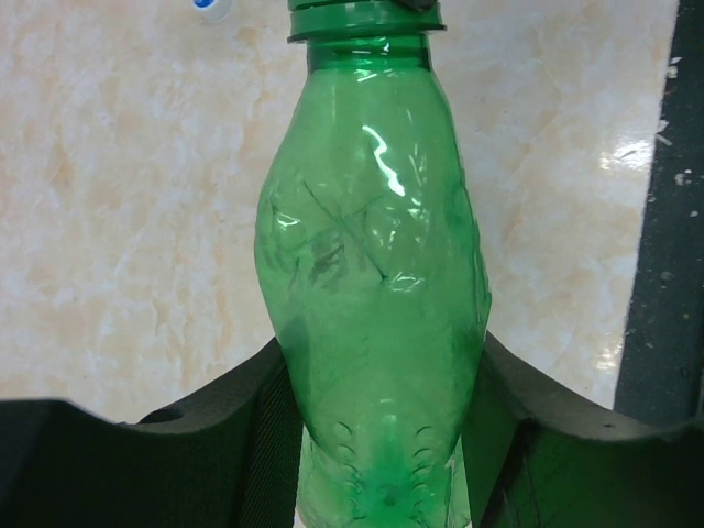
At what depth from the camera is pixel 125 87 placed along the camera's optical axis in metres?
0.40

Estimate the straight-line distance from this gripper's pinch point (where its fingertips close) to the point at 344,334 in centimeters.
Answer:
5.3

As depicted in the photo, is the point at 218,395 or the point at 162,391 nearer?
the point at 218,395

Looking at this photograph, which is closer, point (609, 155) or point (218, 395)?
point (218, 395)

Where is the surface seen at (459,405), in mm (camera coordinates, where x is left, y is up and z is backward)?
(-24, -32, -106)

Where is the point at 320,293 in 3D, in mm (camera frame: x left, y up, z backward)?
(6, -6, -98)

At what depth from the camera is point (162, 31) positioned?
1.292 feet

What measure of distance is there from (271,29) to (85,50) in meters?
0.20

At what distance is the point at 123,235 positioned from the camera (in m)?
0.39

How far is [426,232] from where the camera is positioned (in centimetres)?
9.1

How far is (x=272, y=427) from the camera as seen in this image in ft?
0.30

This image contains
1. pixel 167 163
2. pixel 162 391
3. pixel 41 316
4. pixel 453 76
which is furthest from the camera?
pixel 41 316

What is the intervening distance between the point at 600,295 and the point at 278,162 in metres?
0.20

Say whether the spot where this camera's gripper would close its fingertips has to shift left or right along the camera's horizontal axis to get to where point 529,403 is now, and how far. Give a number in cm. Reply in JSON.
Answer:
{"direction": "right", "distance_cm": 2.1}

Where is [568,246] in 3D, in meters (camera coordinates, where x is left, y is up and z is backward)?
(-0.115, 0.009, -0.245)

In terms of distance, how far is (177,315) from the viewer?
0.35 metres

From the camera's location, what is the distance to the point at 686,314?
220 millimetres

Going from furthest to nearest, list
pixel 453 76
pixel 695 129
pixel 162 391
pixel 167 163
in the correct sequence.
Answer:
pixel 167 163 → pixel 162 391 → pixel 453 76 → pixel 695 129

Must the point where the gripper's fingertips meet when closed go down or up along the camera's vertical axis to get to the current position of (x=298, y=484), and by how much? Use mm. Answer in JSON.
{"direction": "down", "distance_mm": 38}

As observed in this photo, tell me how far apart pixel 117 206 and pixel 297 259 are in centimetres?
34.6

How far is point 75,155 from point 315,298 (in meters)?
0.41

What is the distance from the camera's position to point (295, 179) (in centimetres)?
9.8

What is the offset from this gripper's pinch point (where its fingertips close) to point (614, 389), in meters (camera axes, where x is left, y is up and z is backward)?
(-0.121, -0.044, -0.080)

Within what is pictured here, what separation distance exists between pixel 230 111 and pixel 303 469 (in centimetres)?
29.4

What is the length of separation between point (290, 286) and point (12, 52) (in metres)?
0.53

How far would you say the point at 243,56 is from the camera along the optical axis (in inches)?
13.93

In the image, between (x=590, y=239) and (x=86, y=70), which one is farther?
(x=86, y=70)
